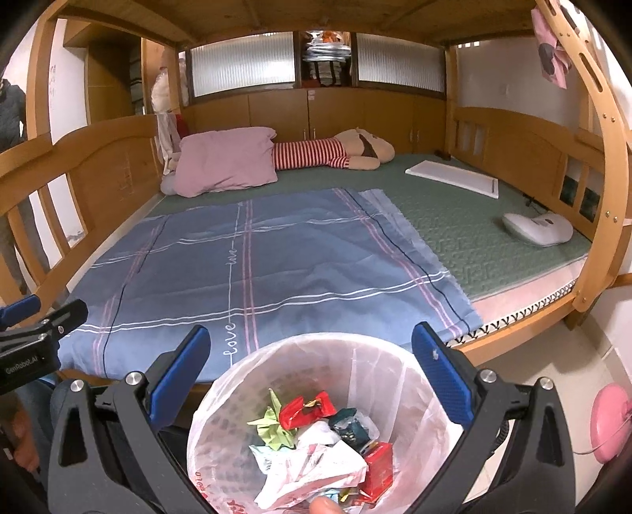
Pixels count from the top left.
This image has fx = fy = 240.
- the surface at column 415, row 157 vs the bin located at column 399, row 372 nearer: the bin located at column 399, row 372
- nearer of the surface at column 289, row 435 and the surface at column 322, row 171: the surface at column 289, row 435
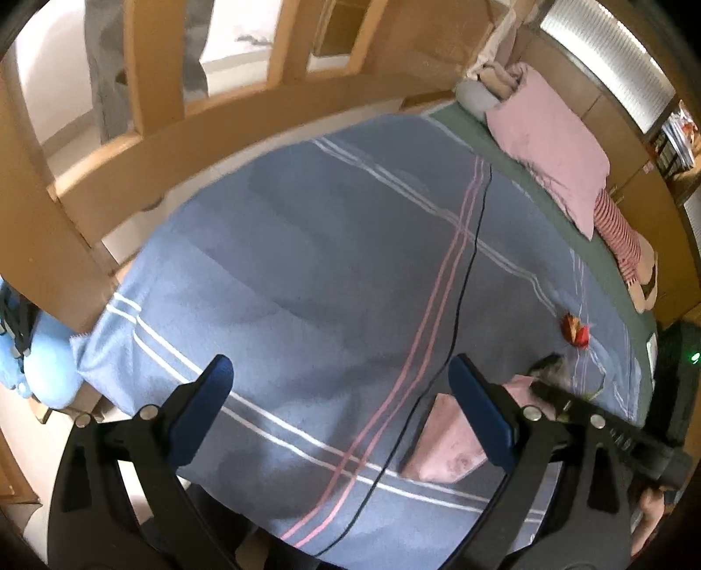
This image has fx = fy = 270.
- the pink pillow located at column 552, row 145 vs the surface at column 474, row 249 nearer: the surface at column 474, row 249
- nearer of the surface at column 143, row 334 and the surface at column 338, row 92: the surface at column 143, row 334
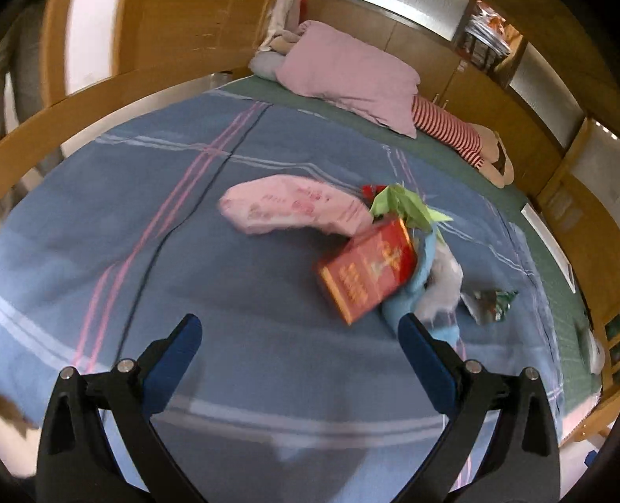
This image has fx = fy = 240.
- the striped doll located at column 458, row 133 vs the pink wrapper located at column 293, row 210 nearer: the pink wrapper
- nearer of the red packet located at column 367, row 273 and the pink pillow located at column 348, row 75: the red packet
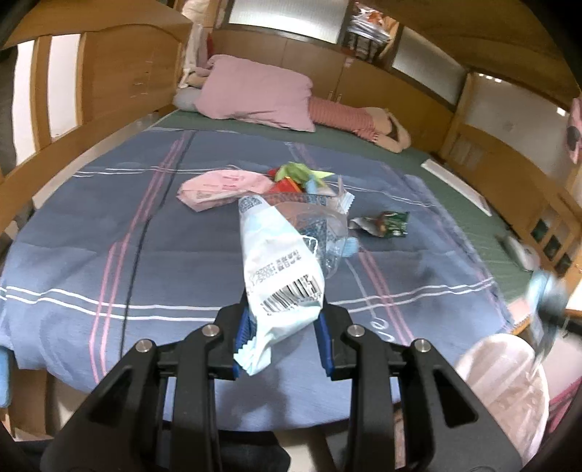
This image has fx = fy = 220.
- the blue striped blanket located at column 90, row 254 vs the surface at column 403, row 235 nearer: the blue striped blanket located at column 90, row 254
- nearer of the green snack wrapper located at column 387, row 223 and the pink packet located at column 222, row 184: the pink packet
